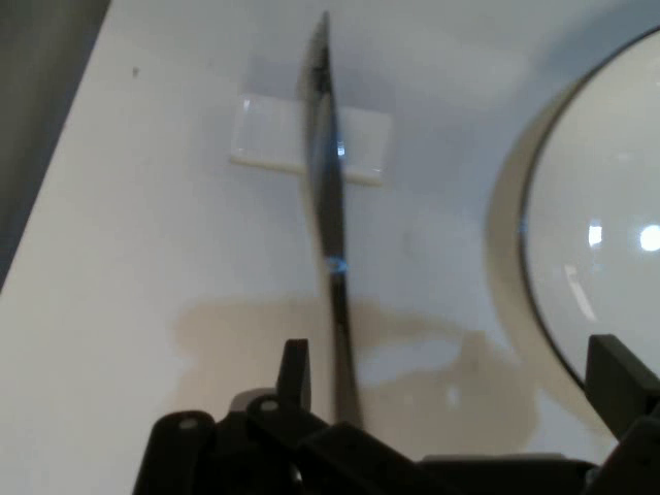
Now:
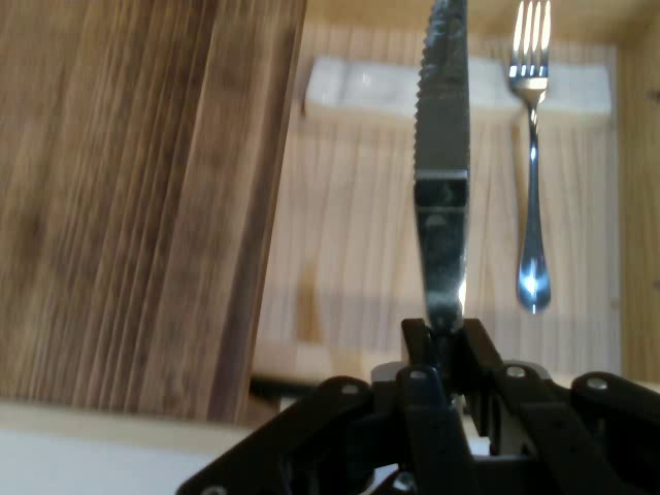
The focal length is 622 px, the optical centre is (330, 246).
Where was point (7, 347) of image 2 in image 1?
out of view
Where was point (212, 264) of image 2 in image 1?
out of view
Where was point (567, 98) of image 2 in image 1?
out of view
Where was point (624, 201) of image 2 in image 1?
out of view
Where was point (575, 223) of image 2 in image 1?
out of view
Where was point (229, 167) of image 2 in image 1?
out of view
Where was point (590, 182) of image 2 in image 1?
out of view
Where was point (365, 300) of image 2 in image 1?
out of view
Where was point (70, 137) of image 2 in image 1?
out of view
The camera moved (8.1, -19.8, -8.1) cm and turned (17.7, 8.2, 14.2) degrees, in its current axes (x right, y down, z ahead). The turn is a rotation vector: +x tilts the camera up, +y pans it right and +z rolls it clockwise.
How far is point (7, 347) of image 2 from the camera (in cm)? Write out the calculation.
Match in image 1: out of view, so can't triangulate
Estimated depth ≈ 31.9 cm
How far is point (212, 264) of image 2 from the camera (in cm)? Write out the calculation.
Match in image 1: out of view, so can't triangulate
Estimated depth ≈ 32.5 cm
